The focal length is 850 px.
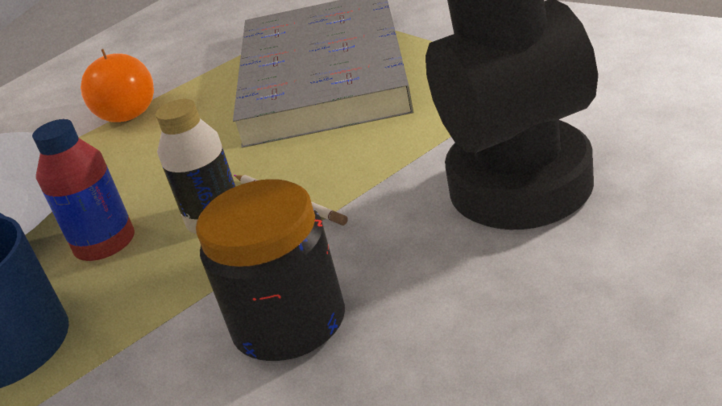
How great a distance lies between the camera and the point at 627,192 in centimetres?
61.0

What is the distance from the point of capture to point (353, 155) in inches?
28.44

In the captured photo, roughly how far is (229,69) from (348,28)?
14.1cm

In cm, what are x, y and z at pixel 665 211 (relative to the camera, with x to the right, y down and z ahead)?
(21.0, 0.6, 58.5)

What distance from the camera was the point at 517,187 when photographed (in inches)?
22.87

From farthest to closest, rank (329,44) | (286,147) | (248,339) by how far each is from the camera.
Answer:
(329,44)
(286,147)
(248,339)

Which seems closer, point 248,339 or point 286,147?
point 248,339

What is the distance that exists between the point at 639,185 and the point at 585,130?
0.290 feet

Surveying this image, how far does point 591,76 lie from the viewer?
55.9 cm

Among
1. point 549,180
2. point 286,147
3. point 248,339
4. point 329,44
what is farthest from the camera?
point 329,44

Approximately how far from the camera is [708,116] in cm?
66.9

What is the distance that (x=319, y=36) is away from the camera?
0.869 metres

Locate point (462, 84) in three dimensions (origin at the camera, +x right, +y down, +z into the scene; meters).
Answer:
(0.066, -0.076, 0.551)

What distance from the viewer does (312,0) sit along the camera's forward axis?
103.5 cm

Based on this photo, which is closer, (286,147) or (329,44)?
(286,147)

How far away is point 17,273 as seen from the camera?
1.808ft

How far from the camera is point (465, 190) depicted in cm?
59.9

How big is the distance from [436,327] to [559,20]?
216mm

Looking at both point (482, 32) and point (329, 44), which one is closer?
point (482, 32)

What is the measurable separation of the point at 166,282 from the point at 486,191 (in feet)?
0.798

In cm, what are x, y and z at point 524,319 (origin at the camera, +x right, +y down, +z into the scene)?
(10.1, 7.2, 52.7)

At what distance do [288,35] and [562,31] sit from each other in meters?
0.398

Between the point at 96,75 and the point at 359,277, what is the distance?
0.385 metres
